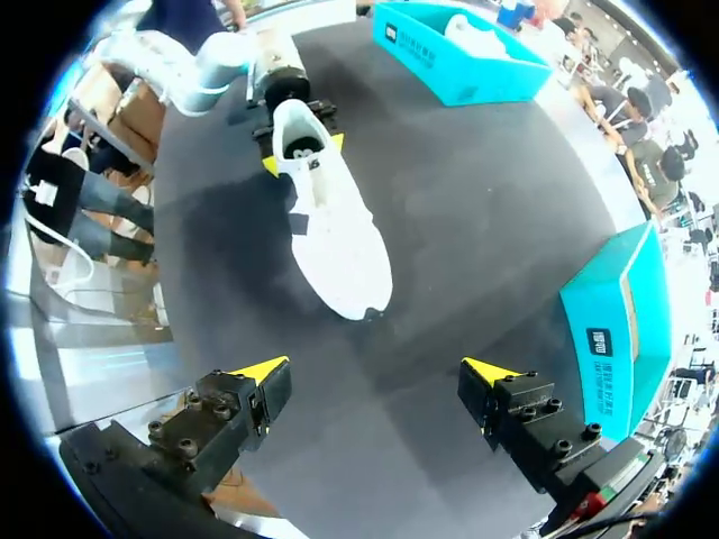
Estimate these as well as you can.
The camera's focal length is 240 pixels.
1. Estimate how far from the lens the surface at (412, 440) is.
About 287 millimeters
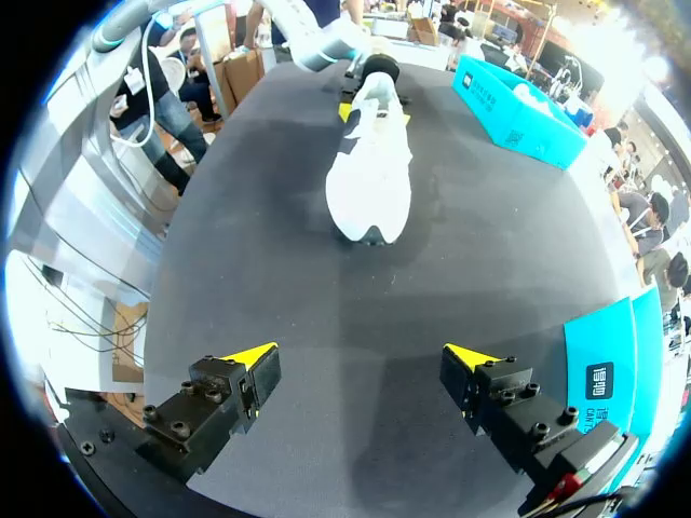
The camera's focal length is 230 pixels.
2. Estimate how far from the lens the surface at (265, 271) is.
About 262 millimeters
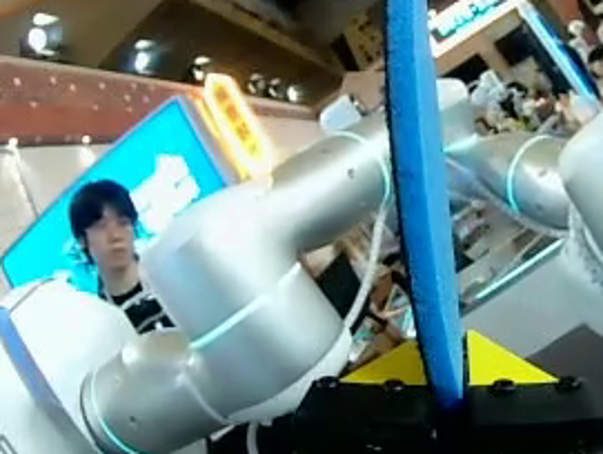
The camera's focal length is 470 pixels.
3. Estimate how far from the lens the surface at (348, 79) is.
About 6778 millimeters
